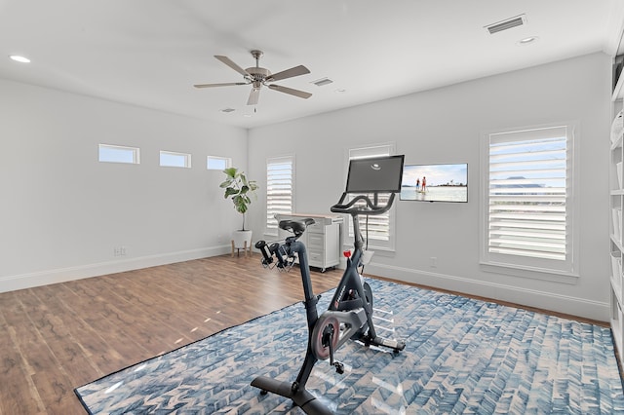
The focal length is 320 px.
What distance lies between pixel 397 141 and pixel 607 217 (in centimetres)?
257

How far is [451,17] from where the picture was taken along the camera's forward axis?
2.67 meters

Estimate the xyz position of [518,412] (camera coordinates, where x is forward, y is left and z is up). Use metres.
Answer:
(1.88, -1.21, -1.21)

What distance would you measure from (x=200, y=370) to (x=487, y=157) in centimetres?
383

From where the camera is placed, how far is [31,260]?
4.45 metres

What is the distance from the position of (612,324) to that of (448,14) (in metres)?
3.20

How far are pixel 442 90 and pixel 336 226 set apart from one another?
2621 millimetres

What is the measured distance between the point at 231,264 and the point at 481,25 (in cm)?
504

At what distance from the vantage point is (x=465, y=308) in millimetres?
3576

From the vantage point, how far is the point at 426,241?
177 inches

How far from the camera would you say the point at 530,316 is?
3344 mm

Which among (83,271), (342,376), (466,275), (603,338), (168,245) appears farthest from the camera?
(168,245)

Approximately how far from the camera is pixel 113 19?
2738mm

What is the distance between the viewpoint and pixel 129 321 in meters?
3.24

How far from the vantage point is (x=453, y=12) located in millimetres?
2602

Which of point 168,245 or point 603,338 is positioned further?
point 168,245

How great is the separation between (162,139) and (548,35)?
5.73 metres

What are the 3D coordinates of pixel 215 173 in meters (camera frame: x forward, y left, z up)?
(6.75, 2.03, 0.71)

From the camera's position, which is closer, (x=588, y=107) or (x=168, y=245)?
(x=588, y=107)

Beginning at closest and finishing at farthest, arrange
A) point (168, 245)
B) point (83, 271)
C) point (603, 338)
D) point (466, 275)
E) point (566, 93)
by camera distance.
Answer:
point (603, 338), point (566, 93), point (466, 275), point (83, 271), point (168, 245)

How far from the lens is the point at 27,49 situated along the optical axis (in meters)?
3.30

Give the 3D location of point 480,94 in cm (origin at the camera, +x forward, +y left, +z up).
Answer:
(401, -211, 141)

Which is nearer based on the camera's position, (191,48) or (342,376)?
(342,376)
